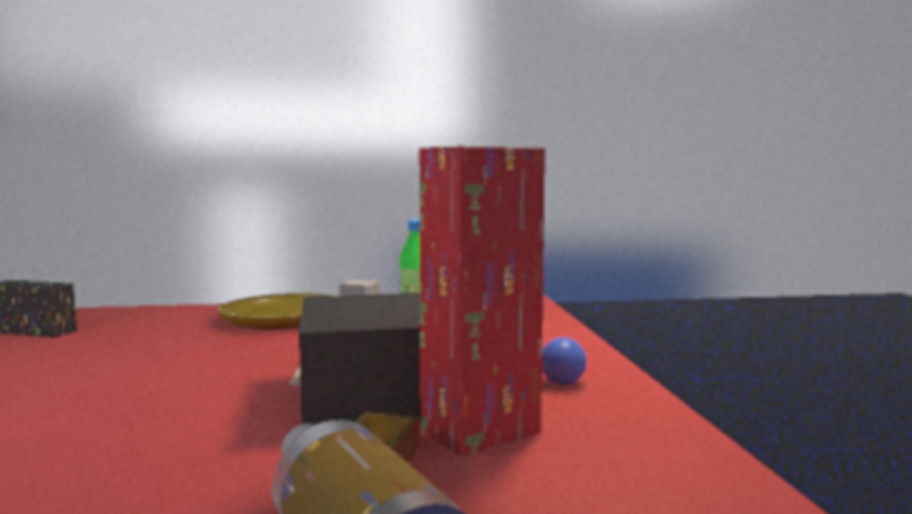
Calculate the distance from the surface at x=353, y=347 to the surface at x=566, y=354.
22.0cm
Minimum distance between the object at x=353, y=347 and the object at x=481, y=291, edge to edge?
1.0cm
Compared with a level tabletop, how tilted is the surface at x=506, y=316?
90 deg
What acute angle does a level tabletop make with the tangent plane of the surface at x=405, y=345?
90 deg
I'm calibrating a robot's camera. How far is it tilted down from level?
8 deg
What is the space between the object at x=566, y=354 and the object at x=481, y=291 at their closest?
8.4cm
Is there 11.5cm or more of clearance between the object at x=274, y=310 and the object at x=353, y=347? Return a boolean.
true
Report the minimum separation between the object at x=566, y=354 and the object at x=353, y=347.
10.5cm
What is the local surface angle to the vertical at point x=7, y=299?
0 deg
